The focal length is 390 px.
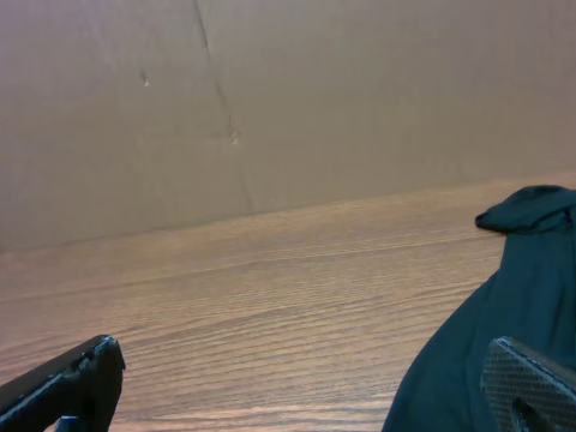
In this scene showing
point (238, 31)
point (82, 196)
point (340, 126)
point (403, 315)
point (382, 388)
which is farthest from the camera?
point (82, 196)

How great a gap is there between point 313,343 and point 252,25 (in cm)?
41.1

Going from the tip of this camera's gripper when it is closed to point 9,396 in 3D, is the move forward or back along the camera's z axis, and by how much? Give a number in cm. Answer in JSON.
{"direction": "back", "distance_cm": 3.0}

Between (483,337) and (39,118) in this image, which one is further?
(39,118)

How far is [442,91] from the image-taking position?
54.4 cm

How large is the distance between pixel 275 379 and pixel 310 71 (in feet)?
1.324

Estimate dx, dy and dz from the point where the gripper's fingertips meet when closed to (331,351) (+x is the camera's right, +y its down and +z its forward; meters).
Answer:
(0.036, 0.086, 0.250)

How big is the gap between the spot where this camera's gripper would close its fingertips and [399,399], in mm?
225

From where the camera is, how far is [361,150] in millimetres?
591

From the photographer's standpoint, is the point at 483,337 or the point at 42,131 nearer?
the point at 483,337

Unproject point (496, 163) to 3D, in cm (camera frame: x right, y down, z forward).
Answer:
(32.3, -8.1, 58.9)

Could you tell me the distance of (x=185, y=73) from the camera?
55.0 centimetres

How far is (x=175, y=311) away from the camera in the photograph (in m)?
0.450

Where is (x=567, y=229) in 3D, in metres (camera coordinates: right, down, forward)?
(0.312, 0.015, 0.420)

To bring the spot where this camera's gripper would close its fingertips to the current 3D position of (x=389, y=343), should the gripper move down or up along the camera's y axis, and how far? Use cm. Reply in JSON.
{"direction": "down", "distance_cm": 7.8}

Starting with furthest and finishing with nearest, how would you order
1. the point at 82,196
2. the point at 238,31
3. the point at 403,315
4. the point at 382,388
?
the point at 82,196 → the point at 238,31 → the point at 403,315 → the point at 382,388

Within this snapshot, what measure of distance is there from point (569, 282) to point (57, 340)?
1.762 feet

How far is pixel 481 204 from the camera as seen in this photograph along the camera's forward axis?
527 mm

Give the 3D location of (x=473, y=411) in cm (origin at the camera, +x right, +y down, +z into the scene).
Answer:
(12.8, 13.4, 26.2)

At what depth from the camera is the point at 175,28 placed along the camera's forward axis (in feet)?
1.715

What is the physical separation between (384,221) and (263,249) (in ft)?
0.568

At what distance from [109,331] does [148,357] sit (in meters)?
0.081

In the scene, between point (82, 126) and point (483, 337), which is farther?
point (82, 126)

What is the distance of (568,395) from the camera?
65 millimetres

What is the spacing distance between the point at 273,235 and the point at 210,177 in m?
0.146

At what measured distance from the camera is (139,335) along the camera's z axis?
0.422m

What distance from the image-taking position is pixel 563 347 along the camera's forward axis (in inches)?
11.61
